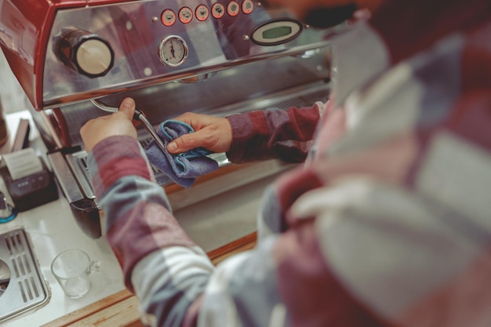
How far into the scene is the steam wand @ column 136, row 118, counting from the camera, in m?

From where the picture was taken, the steam wand @ column 136, row 118 is about 1.177 meters away.

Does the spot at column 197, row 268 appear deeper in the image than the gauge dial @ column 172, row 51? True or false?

false

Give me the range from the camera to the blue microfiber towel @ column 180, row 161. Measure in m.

By my estimate, the blue microfiber towel @ column 180, row 161 is 1.165 meters from the camera.

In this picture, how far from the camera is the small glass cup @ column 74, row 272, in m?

From the viewpoint of this photo, the small glass cup @ column 74, row 272 is 1.162 meters away.

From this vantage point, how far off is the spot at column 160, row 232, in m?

The spot at column 160, row 232 lies at roughly 0.945 meters from the camera.

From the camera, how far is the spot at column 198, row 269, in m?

The distance between the camera and the spot at column 198, row 269 comes out to 0.931 meters.

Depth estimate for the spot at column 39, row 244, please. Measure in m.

The spot at column 39, row 244 has a depth from the camera of 1.232 meters.

